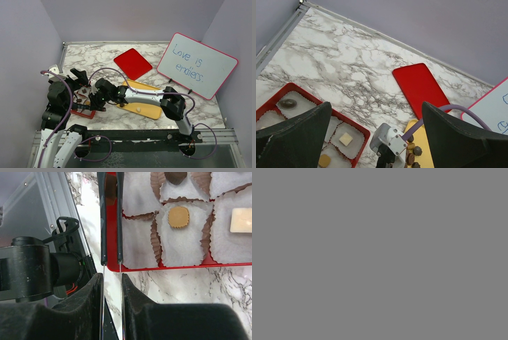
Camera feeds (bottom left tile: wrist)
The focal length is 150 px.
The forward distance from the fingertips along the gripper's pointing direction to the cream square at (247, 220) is 5.4 cm.
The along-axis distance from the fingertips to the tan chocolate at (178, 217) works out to 8.7 cm.
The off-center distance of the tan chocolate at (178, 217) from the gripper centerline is 8.5 cm right.
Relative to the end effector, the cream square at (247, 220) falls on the right.
